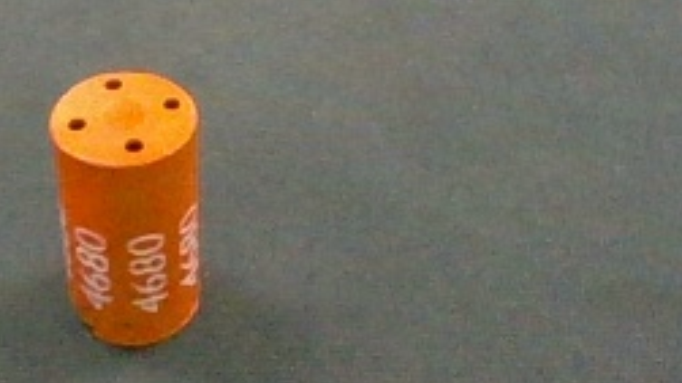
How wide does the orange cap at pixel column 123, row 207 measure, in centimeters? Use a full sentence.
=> The orange cap at pixel column 123, row 207 measures 4.2 cm across.
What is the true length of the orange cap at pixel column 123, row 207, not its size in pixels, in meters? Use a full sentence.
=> The actual length of the orange cap at pixel column 123, row 207 is close to 0.088 m.
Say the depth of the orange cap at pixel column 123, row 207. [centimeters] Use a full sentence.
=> From the viewpoint of this photo, the orange cap at pixel column 123, row 207 is 31.3 cm away.
